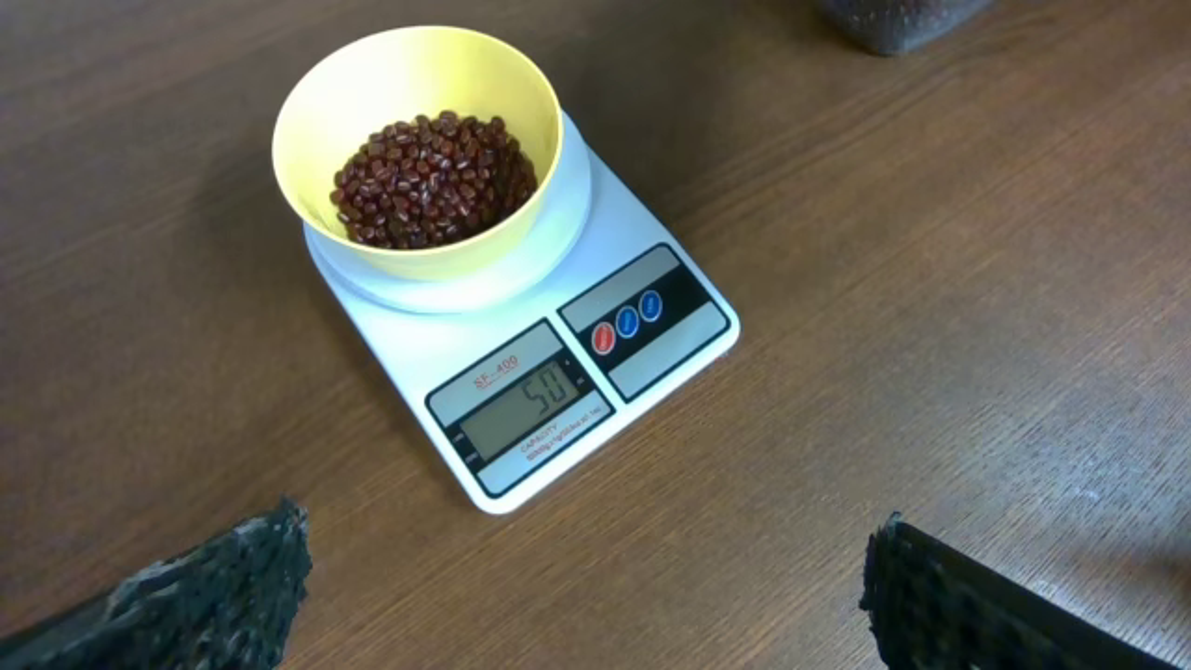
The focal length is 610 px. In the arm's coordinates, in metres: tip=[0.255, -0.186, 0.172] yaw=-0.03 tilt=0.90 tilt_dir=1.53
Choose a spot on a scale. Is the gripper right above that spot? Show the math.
Scale: at (535, 350)
Spot straight below the gripper: (584, 597)
Error right in the image ~ -0.025 m
Error up in the image ~ 0.105 m
Image right, in the arm's axes = (cos(yaw), sin(yaw)) = (cos(-0.03), sin(-0.03)) = (1.000, -0.030)
Image up, in the arm's axes = (-sin(yaw), cos(yaw)) = (0.030, 1.000)
Move = error right * image right + error up * image up = -0.025 * (1.000, -0.030) + 0.105 * (0.030, 1.000) = (-0.022, 0.106) m
Goal = tip + move = (0.255, -0.186) + (-0.022, 0.106) = (0.233, -0.080) m
Length of the move = sqrt((-0.022)**2 + 0.106**2) = 0.108 m
Lined up (within 0.02 m)? 0.108 >= 0.02, so no
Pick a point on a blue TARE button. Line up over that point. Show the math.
Blue TARE button: at (652, 300)
Spot straight below the gripper: (584, 597)
Error right in the image ~ 0.031 m
Error up in the image ~ 0.134 m
Image right, in the arm's axes = (cos(yaw), sin(yaw)) = (cos(-0.03), sin(-0.03)) = (1.000, -0.030)
Image up, in the arm's axes = (-sin(yaw), cos(yaw)) = (0.030, 1.000)
Move = error right * image right + error up * image up = 0.031 * (1.000, -0.030) + 0.134 * (0.030, 1.000) = (0.035, 0.133) m
Goal = tip + move = (0.255, -0.186) + (0.035, 0.133) = (0.290, -0.053) m
Length of the move = sqrt(0.035**2 + 0.133**2) = 0.138 m
Lined up to begin with (within 0.02 m)? 0.138 >= 0.02, so no
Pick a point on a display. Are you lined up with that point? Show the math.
Display: at (531, 401)
Spot straight below the gripper: (584, 597)
Error right in the image ~ -0.025 m
Error up in the image ~ 0.081 m
Image right, in the arm's axes = (cos(yaw), sin(yaw)) = (cos(-0.03), sin(-0.03)) = (1.000, -0.030)
Image up, in the arm's axes = (-sin(yaw), cos(yaw)) = (0.030, 1.000)
Move = error right * image right + error up * image up = -0.025 * (1.000, -0.030) + 0.081 * (0.030, 1.000) = (-0.023, 0.082) m
Goal = tip + move = (0.255, -0.186) + (-0.023, 0.082) = (0.232, -0.104) m
Length of the move = sqrt((-0.023)**2 + 0.082**2) = 0.085 m
Lined up (within 0.02 m)? 0.085 >= 0.02, so no
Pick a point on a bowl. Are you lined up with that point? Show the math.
Bowl: at (406, 73)
Spot straight below the gripper: (584, 597)
Error right in the image ~ -0.089 m
Error up in the image ~ 0.223 m
Image right, in the arm's axes = (cos(yaw), sin(yaw)) = (cos(-0.03), sin(-0.03)) = (1.000, -0.030)
Image up, in the arm's axes = (-sin(yaw), cos(yaw)) = (0.030, 1.000)
Move = error right * image right + error up * image up = -0.089 * (1.000, -0.030) + 0.223 * (0.030, 1.000) = (-0.082, 0.226) m
Goal = tip + move = (0.255, -0.186) + (-0.082, 0.226) = (0.173, 0.040) m
Length of the move = sqrt((-0.082)**2 + 0.226**2) = 0.240 m
Lined up (within 0.02 m)? 0.240 >= 0.02, so no
